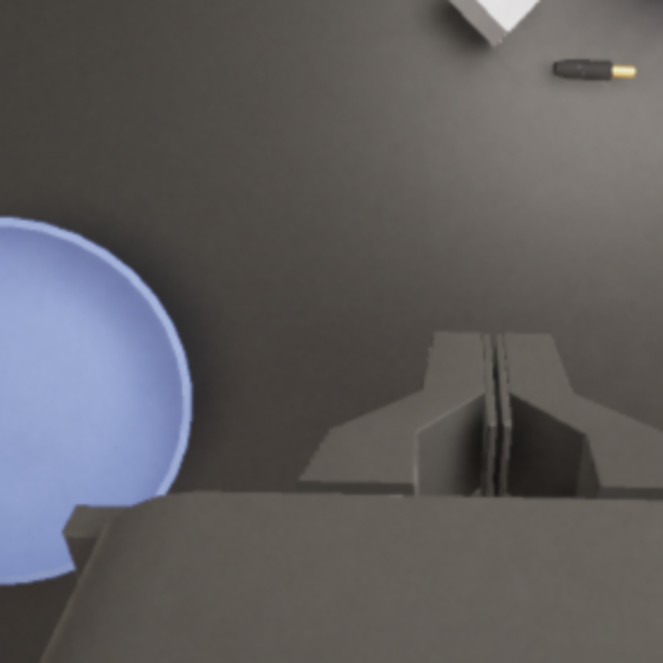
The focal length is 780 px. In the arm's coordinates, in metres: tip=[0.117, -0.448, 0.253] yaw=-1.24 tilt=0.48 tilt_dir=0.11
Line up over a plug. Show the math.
Plug: at (590, 69)
Where the gripper would land: (414, 292)
Error right in the image ≈ 0.074 m
Error up in the image ≈ 0.099 m
Image right, in the arm's axes = (cos(yaw), sin(yaw)) = (cos(-1.24), sin(-1.24)) = (0.325, -0.946)
Image up, in the arm's axes = (-sin(yaw), cos(yaw)) = (0.946, 0.325)
Move = error right * image right + error up * image up = 0.074 * (0.325, -0.946) + 0.099 * (0.946, 0.325) = (0.118, -0.038) m
Target = tip + move = (0.117, -0.448) + (0.118, -0.038) = (0.235, -0.486) m
Distance to move = sqrt(0.118^2 + (-0.038)^2) = 0.124 m
Lined up to begin with (within 0.02 m)? 0.124 >= 0.02, so no
